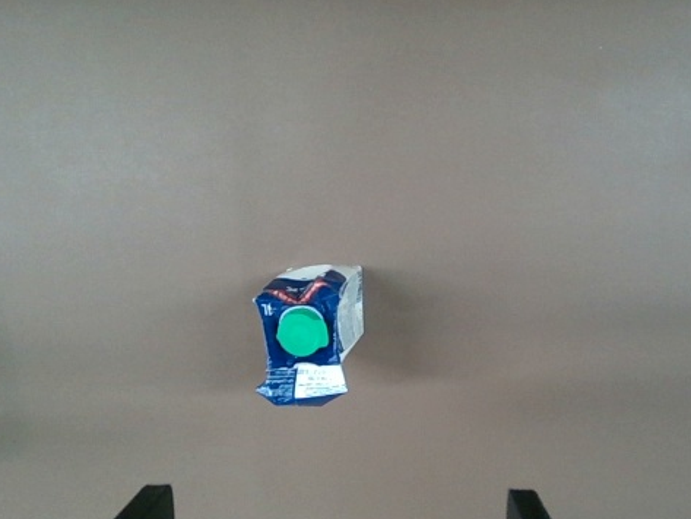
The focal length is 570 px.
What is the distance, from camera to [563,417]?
0.562 metres

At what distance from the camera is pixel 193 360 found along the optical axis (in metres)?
0.589

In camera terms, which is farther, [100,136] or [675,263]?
[100,136]

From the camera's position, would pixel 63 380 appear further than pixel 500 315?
Yes

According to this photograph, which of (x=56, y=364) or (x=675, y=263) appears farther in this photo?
(x=56, y=364)

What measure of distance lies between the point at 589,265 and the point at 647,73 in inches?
7.41

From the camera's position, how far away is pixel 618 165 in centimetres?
53.6

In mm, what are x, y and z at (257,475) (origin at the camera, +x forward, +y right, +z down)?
(596, -93, 231)

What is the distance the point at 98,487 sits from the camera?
611 mm

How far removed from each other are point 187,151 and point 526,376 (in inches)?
15.98

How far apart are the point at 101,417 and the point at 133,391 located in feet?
0.154

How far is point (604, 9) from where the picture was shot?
0.525 meters

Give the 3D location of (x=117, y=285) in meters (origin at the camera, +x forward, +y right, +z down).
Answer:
(0.588, -0.230, 0.028)

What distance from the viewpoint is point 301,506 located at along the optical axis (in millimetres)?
595

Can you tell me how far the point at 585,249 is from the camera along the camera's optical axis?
0.546 meters

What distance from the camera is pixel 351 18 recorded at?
0.545 m

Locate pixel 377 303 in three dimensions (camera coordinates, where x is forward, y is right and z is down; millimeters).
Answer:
(568, 33, 45)

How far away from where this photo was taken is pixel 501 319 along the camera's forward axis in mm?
559

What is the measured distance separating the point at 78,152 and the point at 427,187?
1.129 feet

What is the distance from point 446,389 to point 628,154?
0.293 meters

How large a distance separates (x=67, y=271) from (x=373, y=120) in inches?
13.49
